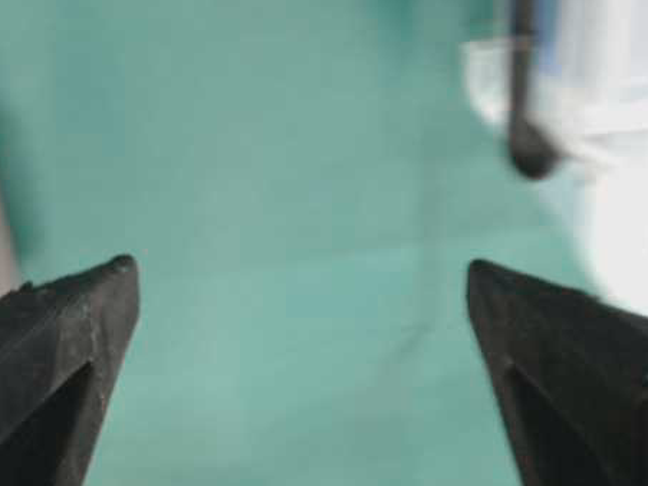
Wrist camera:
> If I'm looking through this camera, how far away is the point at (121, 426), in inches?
18.0
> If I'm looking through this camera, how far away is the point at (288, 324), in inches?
17.4
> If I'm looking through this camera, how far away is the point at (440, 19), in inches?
15.1
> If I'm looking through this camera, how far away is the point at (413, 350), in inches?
18.1
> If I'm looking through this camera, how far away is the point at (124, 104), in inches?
15.0
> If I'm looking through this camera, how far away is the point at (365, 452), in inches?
19.2
